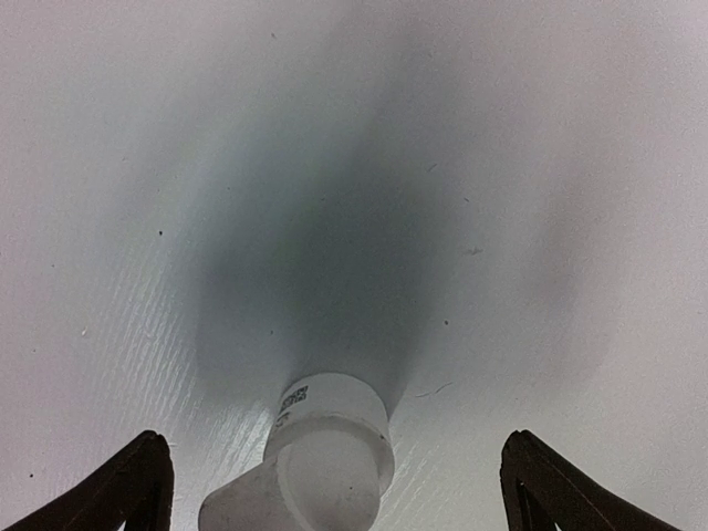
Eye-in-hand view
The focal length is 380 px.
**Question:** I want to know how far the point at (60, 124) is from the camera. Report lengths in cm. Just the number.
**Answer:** 11.1

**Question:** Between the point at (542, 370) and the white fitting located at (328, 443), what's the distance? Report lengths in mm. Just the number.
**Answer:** 84

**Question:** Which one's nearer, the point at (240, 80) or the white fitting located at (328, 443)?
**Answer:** white fitting located at (328, 443)

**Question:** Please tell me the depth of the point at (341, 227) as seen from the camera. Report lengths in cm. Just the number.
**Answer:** 11.6

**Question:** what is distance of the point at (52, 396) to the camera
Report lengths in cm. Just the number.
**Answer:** 12.3

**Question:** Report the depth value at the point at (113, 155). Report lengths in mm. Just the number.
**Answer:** 113

